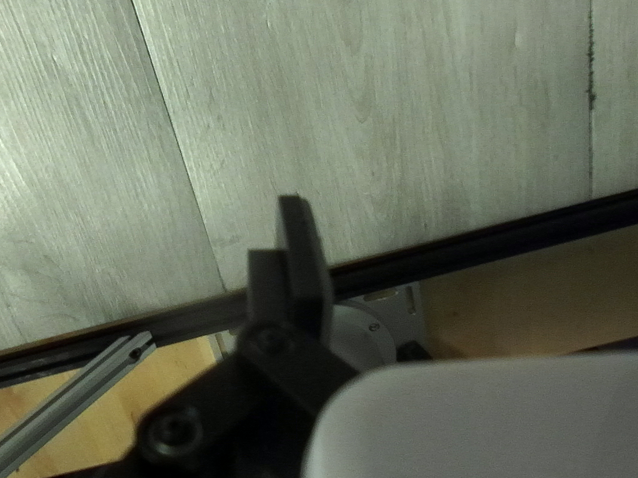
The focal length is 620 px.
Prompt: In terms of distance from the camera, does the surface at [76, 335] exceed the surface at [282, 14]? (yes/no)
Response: Yes.

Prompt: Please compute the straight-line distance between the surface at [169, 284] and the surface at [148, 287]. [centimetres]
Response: The distance is about 1.7 centimeters.

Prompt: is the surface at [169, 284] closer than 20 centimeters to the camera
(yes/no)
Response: No.

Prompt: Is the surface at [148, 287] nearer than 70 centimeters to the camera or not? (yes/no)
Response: Yes.

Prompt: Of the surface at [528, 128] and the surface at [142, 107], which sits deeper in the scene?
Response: The surface at [528, 128], it's more distant.

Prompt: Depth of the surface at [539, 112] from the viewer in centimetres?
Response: That's 49.3 centimeters.

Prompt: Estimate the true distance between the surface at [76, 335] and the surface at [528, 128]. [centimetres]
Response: About 39.7 centimeters.

